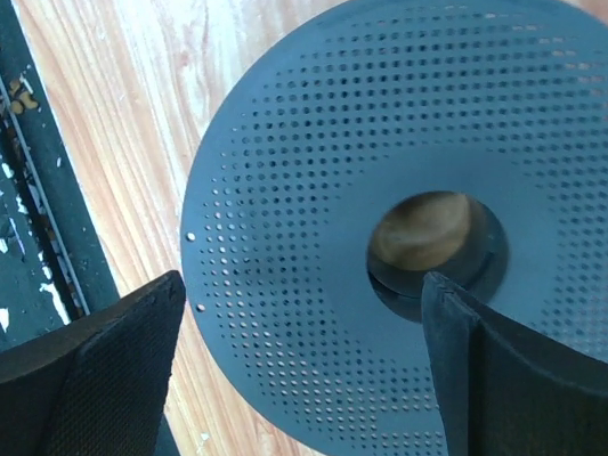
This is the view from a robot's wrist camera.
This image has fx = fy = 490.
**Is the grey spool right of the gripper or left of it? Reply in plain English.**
Right for the grey spool.

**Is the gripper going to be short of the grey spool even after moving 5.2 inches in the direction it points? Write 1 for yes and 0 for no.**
0

